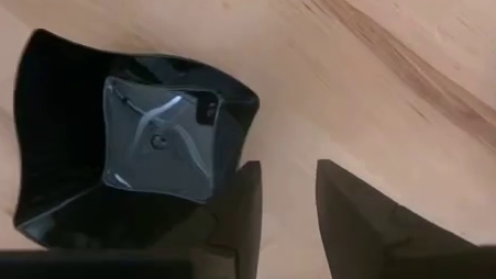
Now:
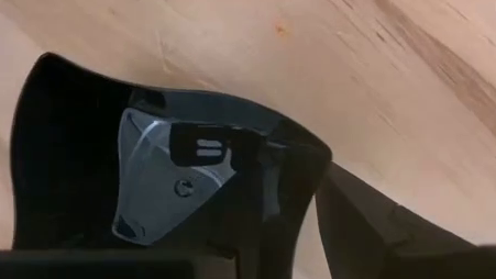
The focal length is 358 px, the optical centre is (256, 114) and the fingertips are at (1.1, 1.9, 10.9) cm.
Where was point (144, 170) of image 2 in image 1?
[127, 130]
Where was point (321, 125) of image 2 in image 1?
[262, 83]
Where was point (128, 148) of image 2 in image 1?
[112, 112]
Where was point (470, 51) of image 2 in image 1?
[381, 14]
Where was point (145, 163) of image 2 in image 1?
[128, 123]
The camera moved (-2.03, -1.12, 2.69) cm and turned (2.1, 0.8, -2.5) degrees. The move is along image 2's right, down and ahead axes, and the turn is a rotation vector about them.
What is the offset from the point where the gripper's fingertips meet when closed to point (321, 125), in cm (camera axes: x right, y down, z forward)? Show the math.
In image 1: (262, 83)
Lens distortion: small
With the camera's turn undone = (262, 83) rotated by (-2.1, -0.8, 2.5) degrees = (258, 96)
Parallax in x = 258 − 321 = -63 px
Pixels from centre = 258 − 256 = 2 px
Depth = (focal length × move right − pixels from centre × move ahead) ÷ parallax = (358 × (-2.03) − 2 × 2.69) ÷ (-63) = (-726.74 − 5.38) ÷ (-63) = -732.12 ÷ (-63) = 11.6 cm
Right of the camera = (x − centre x) × depth ÷ focal length = (321 − 256) × 11.6 ÷ 358 = 2.1 cm
Down from the camera = (y − centre y) × depth ÷ focal length = (125 − 114) × 11.6 ÷ 358 = 0.4 cm
From the fingertips = (right, down, depth) − fingertips = (2.1, 0.4, 11.6) − (1.1, 1.9, 10.9) = (1.0, -1.5, 0.7) cm
Between the fingers? maybe
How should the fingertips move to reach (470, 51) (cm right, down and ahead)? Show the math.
In image 1: (381, 14)
Lens distortion: small
With the camera's turn undone = (381, 14) rotated by (-2.1, -0.8, 2.5) degrees = (378, 34)
Parallax in x = 378 − 470 = -92 px
Pixels from centre = 378 − 256 = 122 px
Depth = (focal length × move right − pixels from centre × move ahead) ÷ parallax = (358 × (-2.03) − 122 × 2.69) ÷ (-92) = (-726.74 − 328.18) ÷ (-92) = -1054.92 ÷ (-92) = 11.5 cm
Right of the camera = (x − centre x) × depth ÷ focal length = (470 − 256) × 11.5 ÷ 358 = 6.9 cm
Down from the camera = (y − centre y) × depth ÷ focal length = (51 − 114) × 11.5 ÷ 358 = -2.0 cm
From the fingertips = (right, down, depth) − fingertips = (6.9, -2.0, 11.5) − (1.1, 1.9, 10.9) = (5.8, -3.9, 0.6) cm
Between the fingers? no
